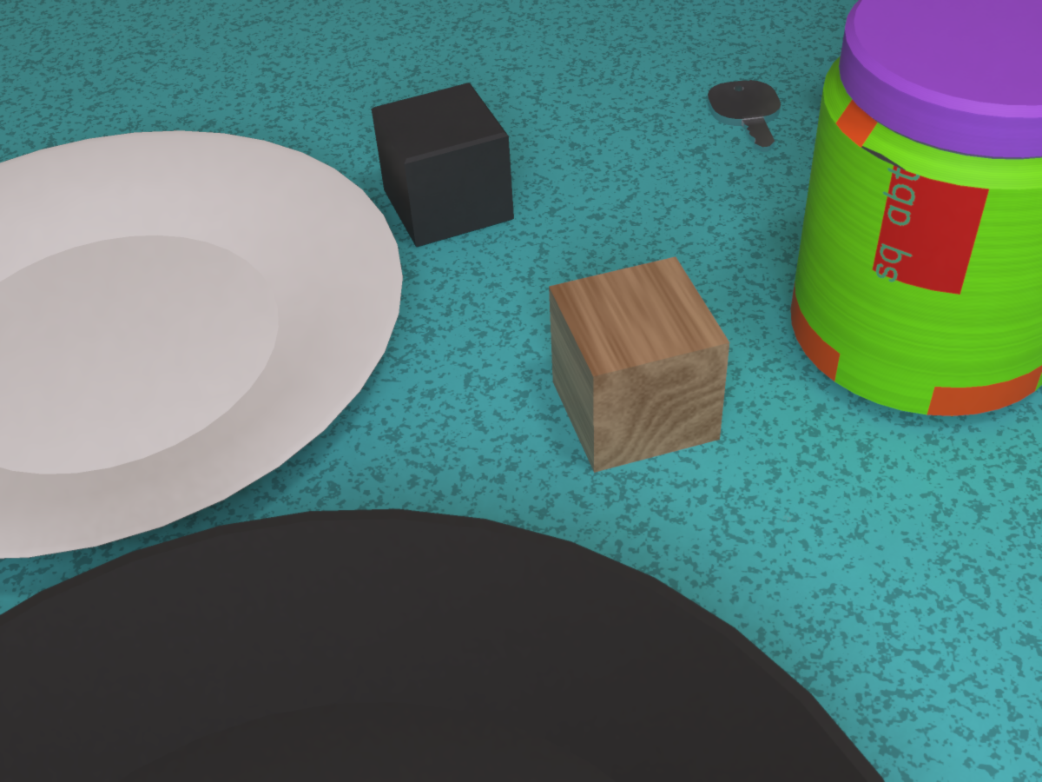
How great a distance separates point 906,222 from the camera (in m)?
0.307

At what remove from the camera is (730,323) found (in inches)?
15.27

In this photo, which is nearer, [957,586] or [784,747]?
[784,747]

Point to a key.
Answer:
[747, 109]

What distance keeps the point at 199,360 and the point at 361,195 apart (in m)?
0.080

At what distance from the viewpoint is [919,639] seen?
0.303m

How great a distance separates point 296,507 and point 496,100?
0.215m

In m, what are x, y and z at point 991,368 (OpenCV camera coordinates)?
(0.130, -0.006, 0.334)

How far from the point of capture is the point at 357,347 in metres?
0.363

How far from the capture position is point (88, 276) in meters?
0.414

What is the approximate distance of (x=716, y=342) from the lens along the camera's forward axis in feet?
1.068

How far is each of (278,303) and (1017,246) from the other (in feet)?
0.743

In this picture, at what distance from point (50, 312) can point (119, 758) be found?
176mm

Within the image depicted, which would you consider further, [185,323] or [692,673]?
[185,323]

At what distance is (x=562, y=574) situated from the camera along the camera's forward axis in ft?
0.897

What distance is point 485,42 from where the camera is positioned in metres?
0.520

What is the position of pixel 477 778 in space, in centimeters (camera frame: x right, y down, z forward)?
(-1.0, 8.9, 27.8)
